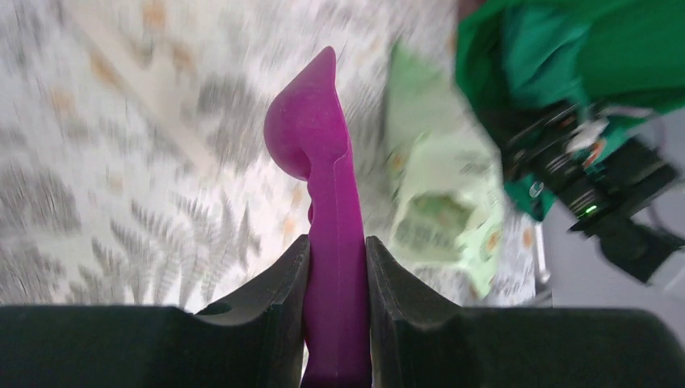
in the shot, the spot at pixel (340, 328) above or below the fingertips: below
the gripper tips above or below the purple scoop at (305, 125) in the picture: below
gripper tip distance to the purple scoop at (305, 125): 5.9 cm
